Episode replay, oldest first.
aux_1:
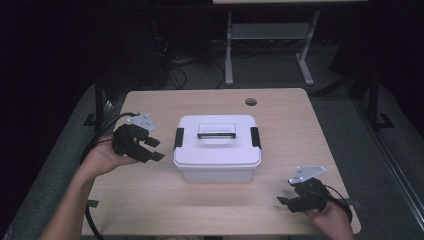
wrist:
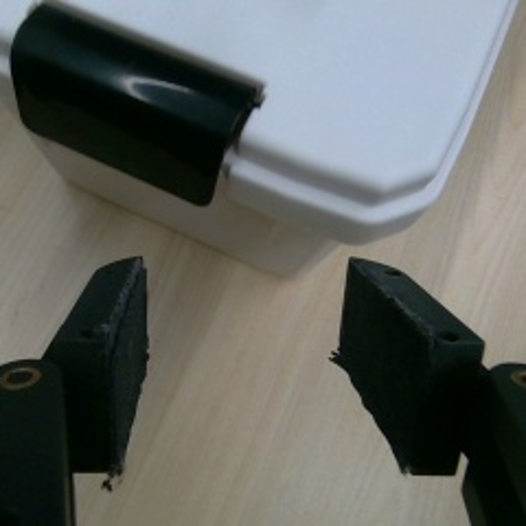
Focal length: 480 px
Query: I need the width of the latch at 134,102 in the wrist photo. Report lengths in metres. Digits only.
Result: 0.037
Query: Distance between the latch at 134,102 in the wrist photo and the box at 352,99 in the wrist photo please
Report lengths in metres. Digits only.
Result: 0.059
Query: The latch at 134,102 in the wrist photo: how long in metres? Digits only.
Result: 0.068
